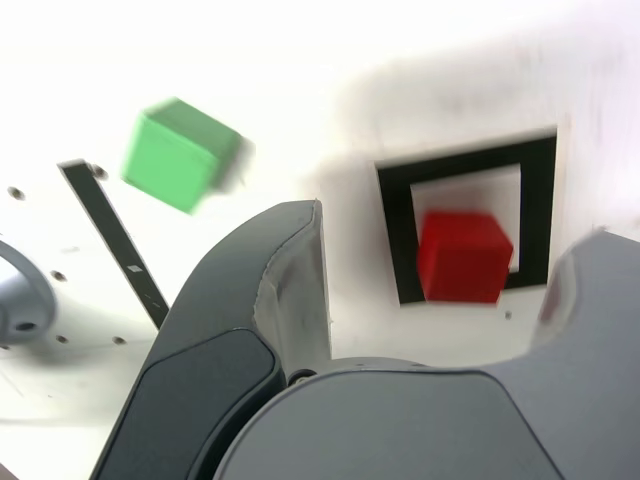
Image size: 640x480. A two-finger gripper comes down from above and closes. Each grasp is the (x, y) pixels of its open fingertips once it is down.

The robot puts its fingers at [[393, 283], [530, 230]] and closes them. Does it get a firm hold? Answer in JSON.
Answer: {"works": true}

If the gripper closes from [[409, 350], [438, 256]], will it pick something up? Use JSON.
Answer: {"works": false, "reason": "finger_hits_object"}

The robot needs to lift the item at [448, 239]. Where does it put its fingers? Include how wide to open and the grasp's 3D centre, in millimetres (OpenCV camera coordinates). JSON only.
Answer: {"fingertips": [[407, 284], [508, 202]], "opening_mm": 79, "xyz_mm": [84, 4, 237]}

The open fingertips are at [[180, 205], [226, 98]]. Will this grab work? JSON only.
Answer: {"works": true}

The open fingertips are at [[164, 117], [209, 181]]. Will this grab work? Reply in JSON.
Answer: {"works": false, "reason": "too_narrow"}

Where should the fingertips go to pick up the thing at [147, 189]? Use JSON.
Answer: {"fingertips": [[140, 82], [229, 209]]}

